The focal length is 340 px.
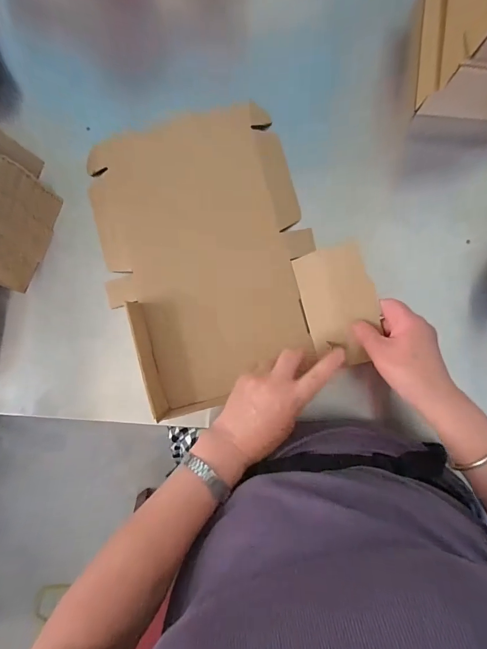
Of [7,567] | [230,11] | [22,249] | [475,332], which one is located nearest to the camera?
[22,249]

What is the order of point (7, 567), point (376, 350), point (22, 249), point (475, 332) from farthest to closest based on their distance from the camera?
point (7, 567) → point (475, 332) → point (22, 249) → point (376, 350)

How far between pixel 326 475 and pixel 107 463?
4.473 feet

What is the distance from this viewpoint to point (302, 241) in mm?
451

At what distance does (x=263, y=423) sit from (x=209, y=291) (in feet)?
0.78

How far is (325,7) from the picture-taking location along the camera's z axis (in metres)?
0.76

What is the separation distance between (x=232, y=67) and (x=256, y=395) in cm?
88.4

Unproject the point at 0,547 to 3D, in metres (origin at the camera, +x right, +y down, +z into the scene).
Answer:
(-0.866, 0.794, 1.229)

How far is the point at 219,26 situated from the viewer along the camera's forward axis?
0.82 m

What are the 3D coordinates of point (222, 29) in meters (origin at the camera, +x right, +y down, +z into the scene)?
(-0.051, -0.707, 0.827)

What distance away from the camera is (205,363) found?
1.649 feet

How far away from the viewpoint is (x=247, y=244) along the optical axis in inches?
20.37

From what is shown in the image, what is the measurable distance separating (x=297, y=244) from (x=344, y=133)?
593 mm

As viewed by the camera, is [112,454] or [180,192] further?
[112,454]

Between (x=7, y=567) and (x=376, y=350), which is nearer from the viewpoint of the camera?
(x=376, y=350)

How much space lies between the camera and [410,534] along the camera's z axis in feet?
0.81

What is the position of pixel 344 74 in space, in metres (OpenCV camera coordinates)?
(0.238, -0.588, 0.812)

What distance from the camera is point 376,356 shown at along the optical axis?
0.35 meters

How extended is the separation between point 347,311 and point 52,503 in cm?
144.3

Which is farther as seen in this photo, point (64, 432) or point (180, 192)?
point (64, 432)

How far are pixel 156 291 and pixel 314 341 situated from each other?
22.4cm

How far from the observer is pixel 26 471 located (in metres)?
1.30

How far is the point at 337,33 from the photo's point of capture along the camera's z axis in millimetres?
777
